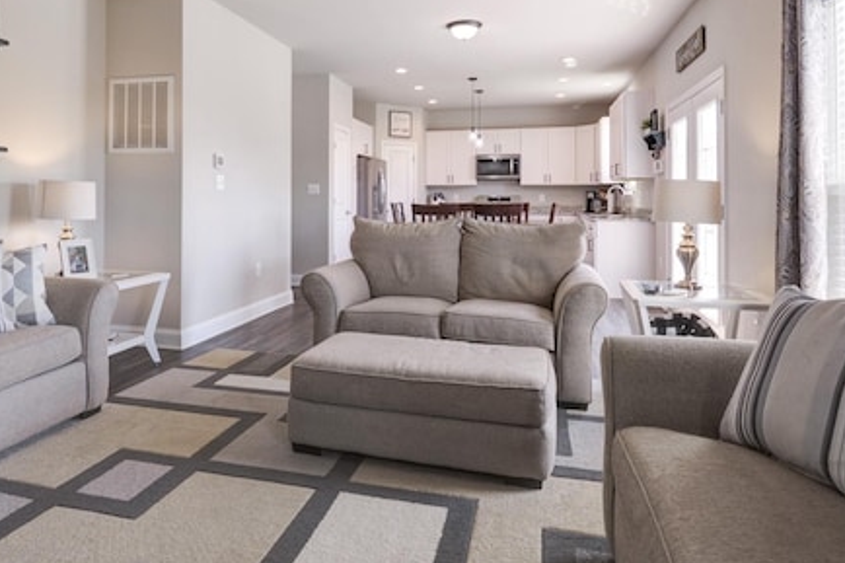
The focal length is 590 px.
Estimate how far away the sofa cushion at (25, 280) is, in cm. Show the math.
Opposite edges: (21, 248), (30, 326)
True size ~ 37.2 cm
Apparent size = sqrt((30 - 21)**2 + (326 - 248)**2) = 79 px
Distance = focal length * true size / apparent size = 590 * 37.2 / 79 = 277.8 cm
